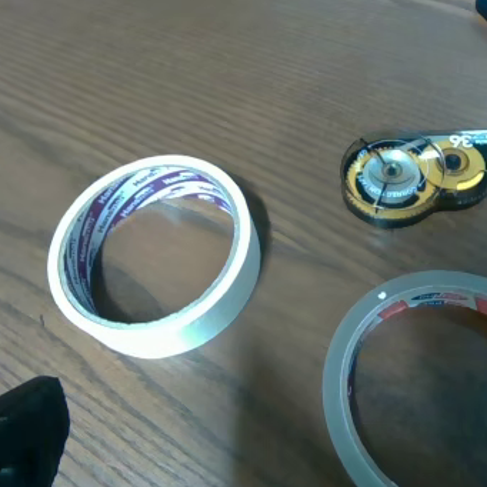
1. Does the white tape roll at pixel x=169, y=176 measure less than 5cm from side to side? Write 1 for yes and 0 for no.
0
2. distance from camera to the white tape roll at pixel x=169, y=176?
Approximately 23cm.
